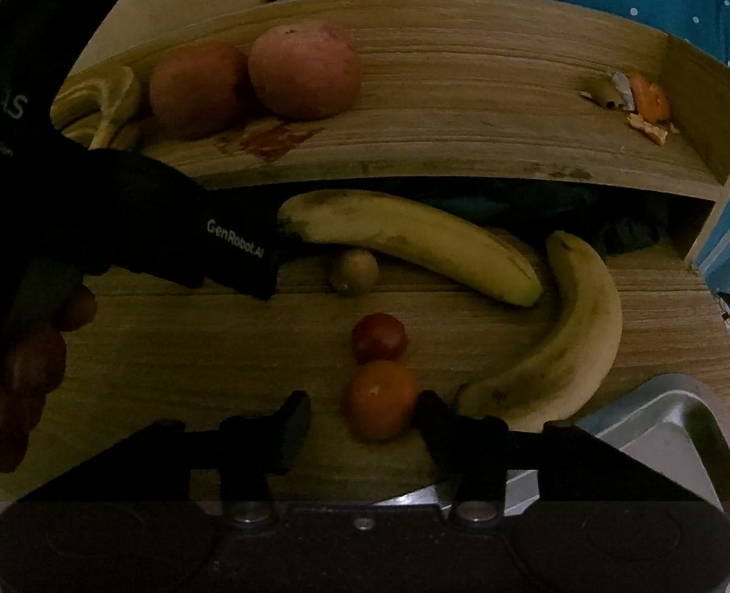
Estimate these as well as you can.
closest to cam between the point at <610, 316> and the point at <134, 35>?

point at <610, 316>

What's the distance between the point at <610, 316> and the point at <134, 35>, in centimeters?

38.2

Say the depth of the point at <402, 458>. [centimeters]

15.6

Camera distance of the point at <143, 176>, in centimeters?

8.5

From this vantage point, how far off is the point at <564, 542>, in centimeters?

4.3

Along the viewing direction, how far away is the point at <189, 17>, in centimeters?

21.1

